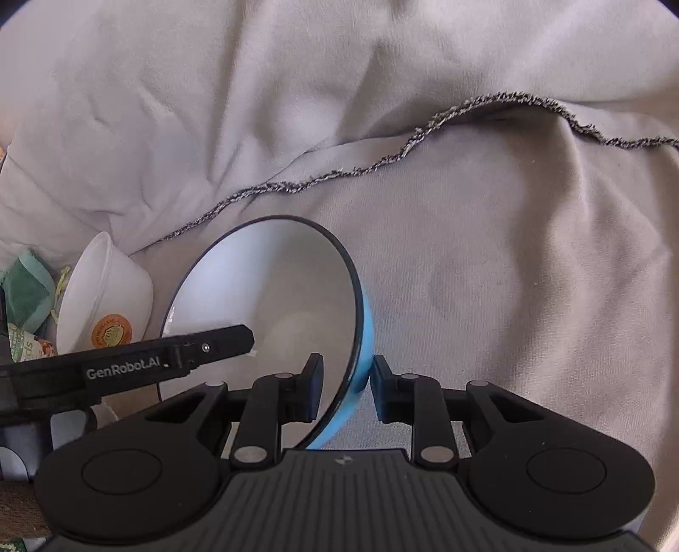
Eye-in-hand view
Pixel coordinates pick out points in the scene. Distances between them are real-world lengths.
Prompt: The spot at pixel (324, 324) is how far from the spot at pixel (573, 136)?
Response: 9.9 in

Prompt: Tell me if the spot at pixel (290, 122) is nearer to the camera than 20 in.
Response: yes

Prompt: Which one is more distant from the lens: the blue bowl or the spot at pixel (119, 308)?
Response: the spot at pixel (119, 308)

